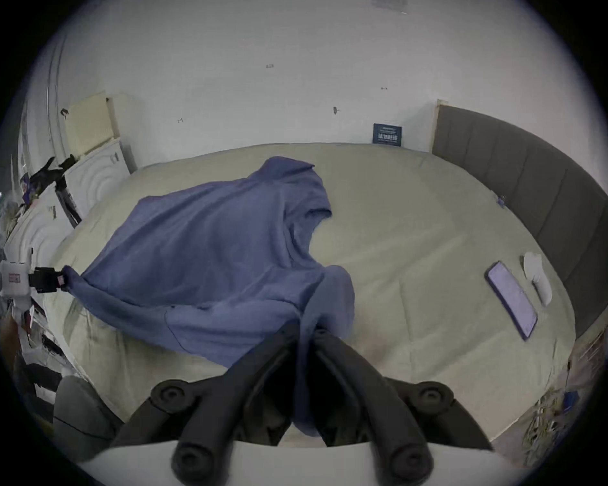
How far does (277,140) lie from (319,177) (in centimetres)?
65.7

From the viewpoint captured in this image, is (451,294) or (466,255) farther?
(466,255)

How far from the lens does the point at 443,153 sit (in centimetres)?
67.4

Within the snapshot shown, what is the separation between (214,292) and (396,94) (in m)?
1.179

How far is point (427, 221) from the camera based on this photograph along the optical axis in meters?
0.331

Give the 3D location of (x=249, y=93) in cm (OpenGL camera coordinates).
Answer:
(-30.0, 82.0, -75.9)

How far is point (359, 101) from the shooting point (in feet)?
2.507

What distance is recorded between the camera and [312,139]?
36.62 inches

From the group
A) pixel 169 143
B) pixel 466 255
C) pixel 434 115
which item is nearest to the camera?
pixel 466 255

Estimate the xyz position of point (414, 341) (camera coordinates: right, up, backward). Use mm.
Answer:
(137, -123, -179)

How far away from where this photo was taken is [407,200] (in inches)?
15.44

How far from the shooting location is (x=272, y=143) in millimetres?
951

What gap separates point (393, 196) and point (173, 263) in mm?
488

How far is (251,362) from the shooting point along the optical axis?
0.065 metres

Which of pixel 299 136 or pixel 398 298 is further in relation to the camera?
pixel 299 136

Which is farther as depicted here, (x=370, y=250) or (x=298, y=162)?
(x=298, y=162)

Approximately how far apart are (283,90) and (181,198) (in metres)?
0.810

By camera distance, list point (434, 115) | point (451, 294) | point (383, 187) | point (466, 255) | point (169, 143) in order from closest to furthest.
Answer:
point (451, 294) < point (466, 255) < point (383, 187) < point (434, 115) < point (169, 143)

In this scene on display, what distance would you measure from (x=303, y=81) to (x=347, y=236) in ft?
3.042

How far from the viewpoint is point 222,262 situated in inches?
10.54

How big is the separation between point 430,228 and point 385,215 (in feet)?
0.328

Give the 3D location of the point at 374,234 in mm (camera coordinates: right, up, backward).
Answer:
(127, 16, -317)

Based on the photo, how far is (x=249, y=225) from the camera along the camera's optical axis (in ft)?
1.072
